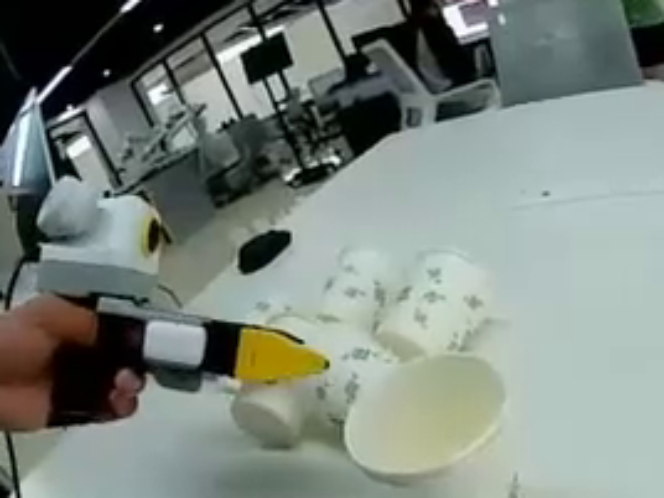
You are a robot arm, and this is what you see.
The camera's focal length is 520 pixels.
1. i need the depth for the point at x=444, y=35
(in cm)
Its depth is about 218.5cm.
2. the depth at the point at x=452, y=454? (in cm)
Maybe 19.3cm.
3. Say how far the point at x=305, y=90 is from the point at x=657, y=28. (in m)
3.715m or so.
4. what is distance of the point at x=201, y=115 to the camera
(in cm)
I'd say 541.7cm.
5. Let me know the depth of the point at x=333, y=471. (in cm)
The camera is 32.5cm from the point at x=333, y=471.
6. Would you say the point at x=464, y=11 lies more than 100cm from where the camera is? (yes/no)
Yes.
